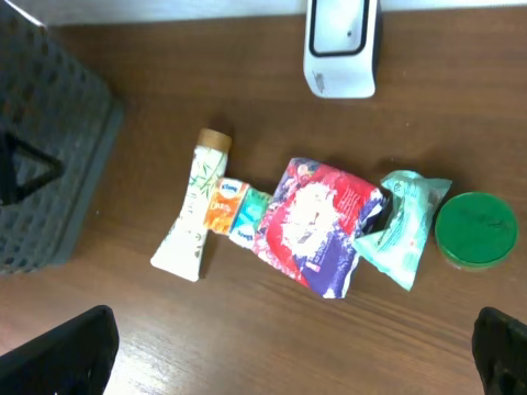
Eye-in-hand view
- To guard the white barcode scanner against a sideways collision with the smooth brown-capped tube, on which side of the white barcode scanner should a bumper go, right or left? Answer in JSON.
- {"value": "left"}
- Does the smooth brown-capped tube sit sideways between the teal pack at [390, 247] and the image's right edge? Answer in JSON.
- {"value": "no"}
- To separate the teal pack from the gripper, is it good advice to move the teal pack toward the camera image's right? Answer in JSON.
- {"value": "yes"}
